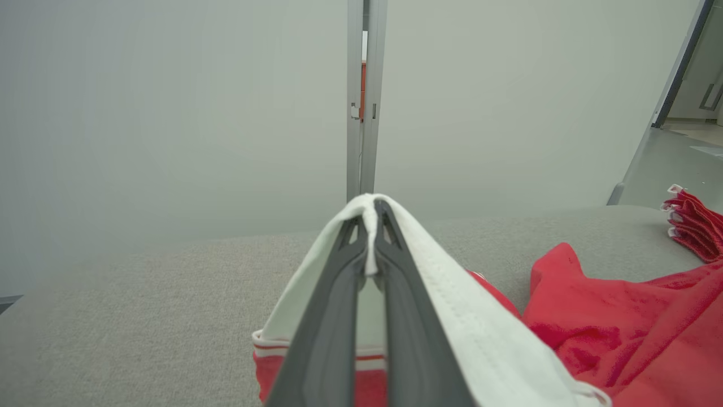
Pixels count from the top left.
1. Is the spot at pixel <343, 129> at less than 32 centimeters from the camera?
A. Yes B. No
B
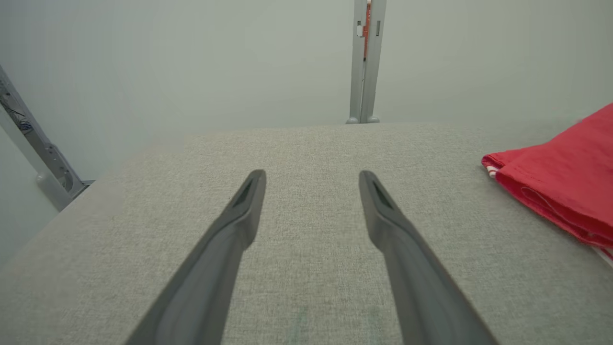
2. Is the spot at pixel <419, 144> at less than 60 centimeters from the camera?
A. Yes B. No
A
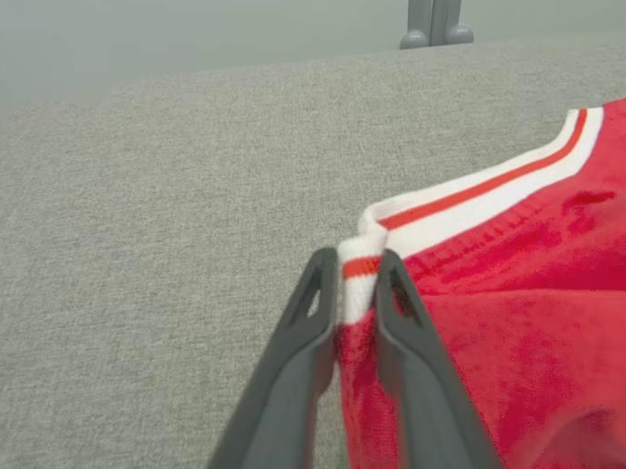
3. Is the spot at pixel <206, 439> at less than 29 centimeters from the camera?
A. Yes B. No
A
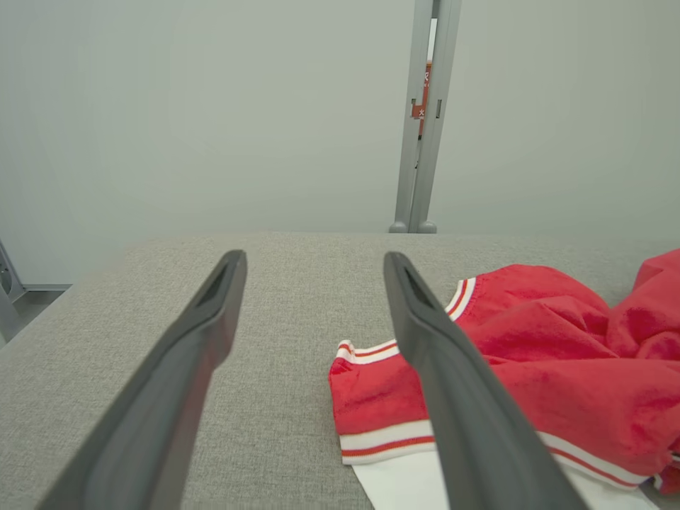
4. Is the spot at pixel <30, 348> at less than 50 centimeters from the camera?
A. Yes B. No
A
